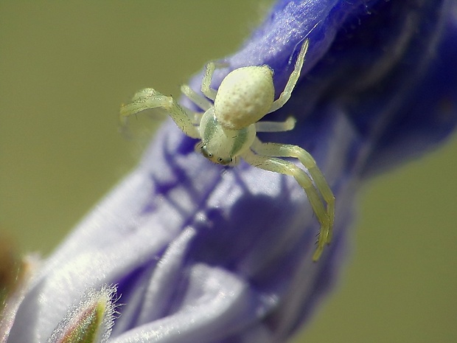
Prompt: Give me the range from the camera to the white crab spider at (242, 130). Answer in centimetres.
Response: 6.3

